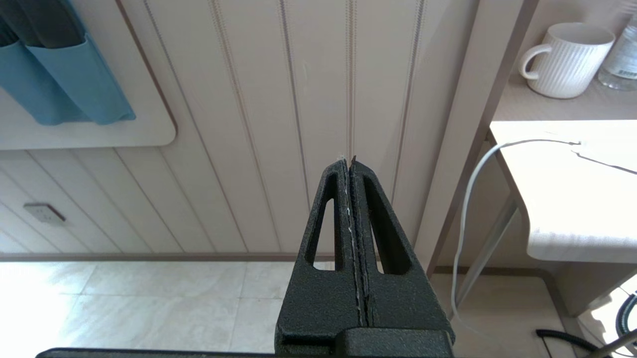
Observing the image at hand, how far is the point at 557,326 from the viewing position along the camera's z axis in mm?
945

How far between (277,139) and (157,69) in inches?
11.21

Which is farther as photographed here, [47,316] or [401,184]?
[47,316]

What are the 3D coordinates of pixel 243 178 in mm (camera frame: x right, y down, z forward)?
(-206, -14, 860)

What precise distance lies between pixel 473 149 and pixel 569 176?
139 mm

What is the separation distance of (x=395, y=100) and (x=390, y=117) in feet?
0.141

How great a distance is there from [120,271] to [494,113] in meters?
1.235

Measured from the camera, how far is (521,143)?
0.469 m

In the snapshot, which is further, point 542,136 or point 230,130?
point 230,130

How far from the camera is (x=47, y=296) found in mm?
1112

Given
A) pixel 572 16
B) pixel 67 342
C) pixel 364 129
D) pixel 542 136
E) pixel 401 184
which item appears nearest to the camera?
pixel 542 136

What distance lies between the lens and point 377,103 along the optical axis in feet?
2.249

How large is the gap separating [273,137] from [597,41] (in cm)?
61.0

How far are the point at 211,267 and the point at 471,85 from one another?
0.966 meters

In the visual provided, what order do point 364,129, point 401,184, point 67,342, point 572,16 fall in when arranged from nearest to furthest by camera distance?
point 572,16 < point 364,129 < point 401,184 < point 67,342

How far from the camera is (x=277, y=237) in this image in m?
1.052

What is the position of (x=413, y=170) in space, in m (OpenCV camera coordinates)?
(0.233, -0.035, 0.818)

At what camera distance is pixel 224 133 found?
2.465 feet

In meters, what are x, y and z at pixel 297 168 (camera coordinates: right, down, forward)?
(-0.061, -0.041, 0.829)

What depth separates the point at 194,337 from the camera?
3.173ft

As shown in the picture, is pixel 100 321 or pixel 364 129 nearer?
pixel 364 129

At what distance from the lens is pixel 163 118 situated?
2.317ft

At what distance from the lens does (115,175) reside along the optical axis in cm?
85.7
